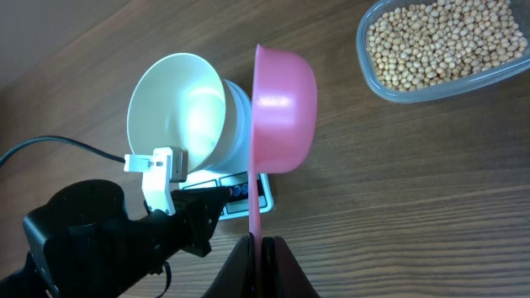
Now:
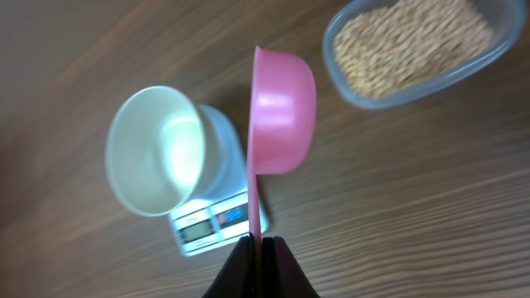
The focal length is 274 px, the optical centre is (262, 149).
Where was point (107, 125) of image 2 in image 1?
[126, 87]
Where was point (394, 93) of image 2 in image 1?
[419, 90]
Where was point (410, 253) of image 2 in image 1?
[408, 250]
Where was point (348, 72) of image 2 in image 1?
[378, 63]
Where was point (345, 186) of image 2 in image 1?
[354, 177]
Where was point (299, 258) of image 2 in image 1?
[298, 240]
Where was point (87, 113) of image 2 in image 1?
[108, 73]
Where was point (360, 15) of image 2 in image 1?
[397, 9]
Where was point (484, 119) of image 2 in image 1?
[505, 129]
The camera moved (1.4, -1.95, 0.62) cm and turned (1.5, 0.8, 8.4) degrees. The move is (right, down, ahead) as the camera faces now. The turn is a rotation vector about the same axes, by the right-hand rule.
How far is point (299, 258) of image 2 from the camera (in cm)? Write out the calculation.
In image 1: (298, 240)
Lens distortion: small
Without the rotation = (298, 240) rotated by (-1.5, -0.8, -8.4) degrees = (308, 242)
Disparity in y = 242 - 258 = -16 px
Pixels from centre = 242 - 149 = 93 px
Depth = (focal length * move down - pixels from centre * move ahead) / disparity = (274 * (-1.95) - 93 * 0.62) / (-16) = (-534.3 - 57.66) / (-16) = -591.96 / (-16) = 37.0 cm
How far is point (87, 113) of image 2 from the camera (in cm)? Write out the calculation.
In image 1: (108, 73)
Lens distortion: small
Without the rotation = (108, 73) rotated by (-1.5, -0.8, -8.4) degrees = (95, 104)
Disparity in y = 104 - 113 = -9 px, too small to triangulate
Depth ~ 57.8 cm
